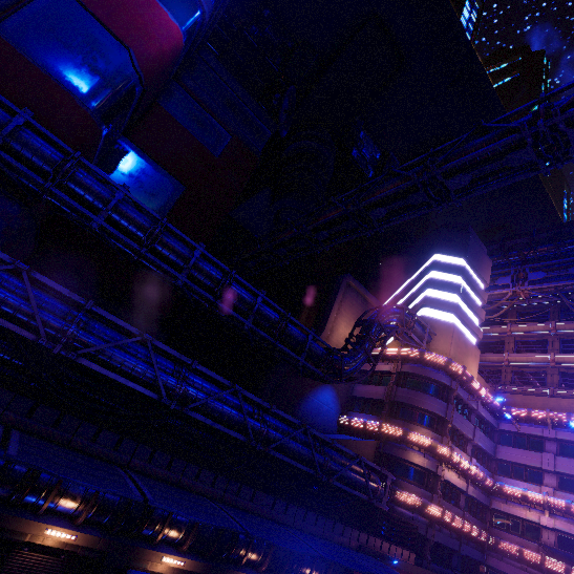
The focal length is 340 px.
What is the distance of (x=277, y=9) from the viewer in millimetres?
57381

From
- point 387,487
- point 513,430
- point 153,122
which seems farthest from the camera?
point 513,430

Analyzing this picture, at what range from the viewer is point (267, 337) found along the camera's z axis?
21738mm

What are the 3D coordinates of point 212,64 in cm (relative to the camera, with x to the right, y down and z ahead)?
(-778, -2293, 3526)

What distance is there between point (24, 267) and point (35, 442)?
5.96 meters

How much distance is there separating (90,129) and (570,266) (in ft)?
172

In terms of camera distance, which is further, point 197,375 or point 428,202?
point 428,202

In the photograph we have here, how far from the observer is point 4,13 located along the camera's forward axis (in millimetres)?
17316

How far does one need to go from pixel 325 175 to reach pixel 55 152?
1481 inches

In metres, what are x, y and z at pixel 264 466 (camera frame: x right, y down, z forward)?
(-1.33, 10.56, 19.31)

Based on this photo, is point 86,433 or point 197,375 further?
point 197,375

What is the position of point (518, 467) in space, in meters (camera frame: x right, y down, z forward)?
(22.93, 17.97, 33.61)

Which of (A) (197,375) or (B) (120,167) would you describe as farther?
(B) (120,167)

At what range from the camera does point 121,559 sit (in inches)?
515

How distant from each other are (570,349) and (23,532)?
55024 mm

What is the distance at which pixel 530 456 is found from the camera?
32926 millimetres

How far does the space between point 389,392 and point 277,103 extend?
113ft

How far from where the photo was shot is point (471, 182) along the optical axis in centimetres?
1816

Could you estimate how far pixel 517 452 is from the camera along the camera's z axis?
3381 cm

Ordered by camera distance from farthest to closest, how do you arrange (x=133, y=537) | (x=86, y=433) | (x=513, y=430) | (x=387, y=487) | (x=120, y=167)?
1. (x=513, y=430)
2. (x=120, y=167)
3. (x=387, y=487)
4. (x=133, y=537)
5. (x=86, y=433)

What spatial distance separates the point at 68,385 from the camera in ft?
46.3

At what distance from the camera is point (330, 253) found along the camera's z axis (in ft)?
229

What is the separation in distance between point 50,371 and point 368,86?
201ft
